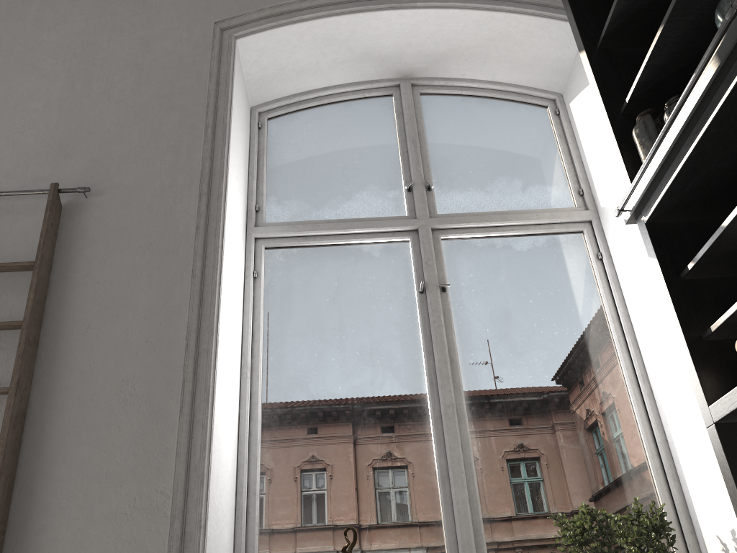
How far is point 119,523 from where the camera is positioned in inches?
80.5

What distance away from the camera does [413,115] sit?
359 centimetres

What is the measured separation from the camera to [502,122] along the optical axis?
3.63 m

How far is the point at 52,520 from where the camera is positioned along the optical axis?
6.72ft

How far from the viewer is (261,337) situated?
2.93 m

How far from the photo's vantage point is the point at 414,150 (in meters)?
3.46

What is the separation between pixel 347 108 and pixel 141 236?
61.7 inches

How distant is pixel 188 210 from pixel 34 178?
2.33 ft

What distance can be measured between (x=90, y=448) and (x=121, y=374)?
0.89 ft

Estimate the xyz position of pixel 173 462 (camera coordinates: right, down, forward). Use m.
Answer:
(-0.66, 0.61, 2.14)

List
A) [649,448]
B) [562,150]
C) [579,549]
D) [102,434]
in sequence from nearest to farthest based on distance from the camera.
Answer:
[102,434], [579,549], [649,448], [562,150]

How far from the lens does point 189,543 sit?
2.01 m

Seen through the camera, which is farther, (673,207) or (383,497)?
(383,497)

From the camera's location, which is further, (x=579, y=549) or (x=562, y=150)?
(x=562, y=150)

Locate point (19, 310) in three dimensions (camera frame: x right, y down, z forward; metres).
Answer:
(-1.33, 0.11, 2.43)

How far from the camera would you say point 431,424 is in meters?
2.73

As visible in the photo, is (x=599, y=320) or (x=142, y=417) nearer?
(x=142, y=417)

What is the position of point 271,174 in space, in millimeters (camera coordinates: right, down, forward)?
(-520, -576, 3427)

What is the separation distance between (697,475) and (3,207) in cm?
299

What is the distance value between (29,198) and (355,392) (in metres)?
1.62

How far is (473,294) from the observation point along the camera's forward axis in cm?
306

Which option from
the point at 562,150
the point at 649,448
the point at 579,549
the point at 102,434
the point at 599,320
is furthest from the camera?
the point at 562,150

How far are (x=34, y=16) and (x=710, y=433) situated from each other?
357 centimetres
